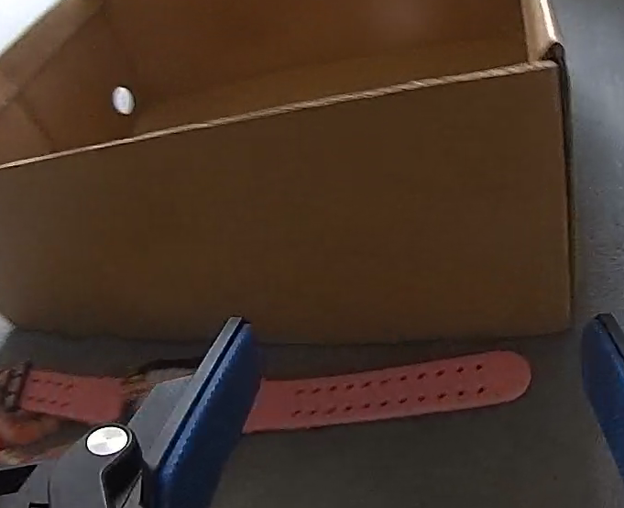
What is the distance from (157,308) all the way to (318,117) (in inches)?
4.81

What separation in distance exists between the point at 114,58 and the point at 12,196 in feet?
0.771

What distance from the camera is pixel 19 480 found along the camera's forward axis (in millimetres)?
80

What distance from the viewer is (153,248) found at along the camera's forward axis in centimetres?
17.8

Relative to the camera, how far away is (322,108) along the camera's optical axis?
118 millimetres

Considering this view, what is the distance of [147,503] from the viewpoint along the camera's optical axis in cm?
7.4

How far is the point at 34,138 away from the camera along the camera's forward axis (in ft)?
1.030

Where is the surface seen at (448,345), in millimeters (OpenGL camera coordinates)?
(45, -31, -183)

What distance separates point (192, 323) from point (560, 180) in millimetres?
148

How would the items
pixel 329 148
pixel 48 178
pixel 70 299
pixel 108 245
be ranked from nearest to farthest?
pixel 329 148
pixel 48 178
pixel 108 245
pixel 70 299

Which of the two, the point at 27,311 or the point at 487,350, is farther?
the point at 27,311

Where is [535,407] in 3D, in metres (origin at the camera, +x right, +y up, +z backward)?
(0.065, -0.048, -0.155)

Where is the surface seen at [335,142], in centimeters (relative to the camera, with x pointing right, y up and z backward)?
(0.5, 2.5, -12.5)

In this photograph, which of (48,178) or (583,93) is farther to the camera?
(583,93)

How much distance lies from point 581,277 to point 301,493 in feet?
0.391

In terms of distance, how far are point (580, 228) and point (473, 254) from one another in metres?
0.072

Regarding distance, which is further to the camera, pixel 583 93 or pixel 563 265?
pixel 583 93

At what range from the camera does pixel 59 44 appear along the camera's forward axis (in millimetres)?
328

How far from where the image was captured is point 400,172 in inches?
5.03

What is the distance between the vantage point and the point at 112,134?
38.1 cm

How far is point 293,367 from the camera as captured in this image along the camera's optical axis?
0.667 feet

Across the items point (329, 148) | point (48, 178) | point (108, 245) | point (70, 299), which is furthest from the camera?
point (70, 299)

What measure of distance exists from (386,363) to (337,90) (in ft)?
0.625
